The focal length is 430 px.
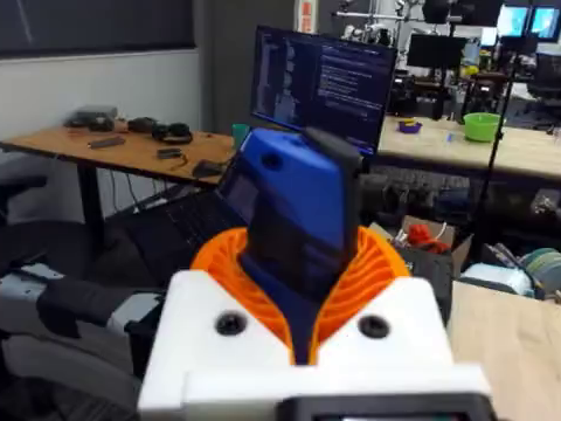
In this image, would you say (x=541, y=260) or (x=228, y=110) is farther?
(x=228, y=110)

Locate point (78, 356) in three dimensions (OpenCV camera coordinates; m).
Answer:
(-0.209, 0.151, 0.448)

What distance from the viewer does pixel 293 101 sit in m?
1.623

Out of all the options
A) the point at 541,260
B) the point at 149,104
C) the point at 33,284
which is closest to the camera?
the point at 33,284

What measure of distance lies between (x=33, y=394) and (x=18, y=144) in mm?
1054

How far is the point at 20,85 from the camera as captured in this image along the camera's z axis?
2.090 m

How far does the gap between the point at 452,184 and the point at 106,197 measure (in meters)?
2.625

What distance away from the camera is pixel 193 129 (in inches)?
136.66

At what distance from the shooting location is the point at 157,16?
288.9 centimetres

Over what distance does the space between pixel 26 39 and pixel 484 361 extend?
2375 mm

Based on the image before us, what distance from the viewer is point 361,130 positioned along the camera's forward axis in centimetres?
145.6

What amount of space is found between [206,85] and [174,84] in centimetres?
40.4

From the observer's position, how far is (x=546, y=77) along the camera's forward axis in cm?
579.9

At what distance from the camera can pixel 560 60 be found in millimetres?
5654

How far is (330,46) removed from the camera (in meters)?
1.461

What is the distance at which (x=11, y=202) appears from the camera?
2.150 m

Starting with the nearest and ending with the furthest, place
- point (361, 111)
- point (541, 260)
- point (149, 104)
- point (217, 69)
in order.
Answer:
point (541, 260), point (361, 111), point (149, 104), point (217, 69)

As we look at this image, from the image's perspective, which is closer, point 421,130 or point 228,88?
point 421,130

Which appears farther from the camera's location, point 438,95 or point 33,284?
point 438,95

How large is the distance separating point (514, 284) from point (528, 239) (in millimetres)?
1375

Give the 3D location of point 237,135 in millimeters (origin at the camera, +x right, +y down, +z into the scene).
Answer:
(-187, -332, 1875)

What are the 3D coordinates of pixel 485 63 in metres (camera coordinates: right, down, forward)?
(2.403, -1.723, 4.937)

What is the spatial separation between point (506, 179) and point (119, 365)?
1.959m
